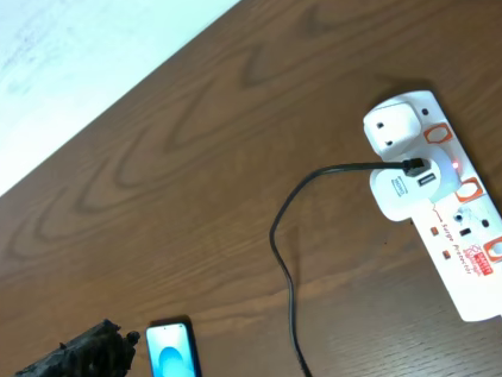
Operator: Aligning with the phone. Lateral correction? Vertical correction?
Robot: Left 16.1 centimeters, then down 31.3 centimeters
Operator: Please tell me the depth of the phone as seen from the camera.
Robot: 48.1 centimeters
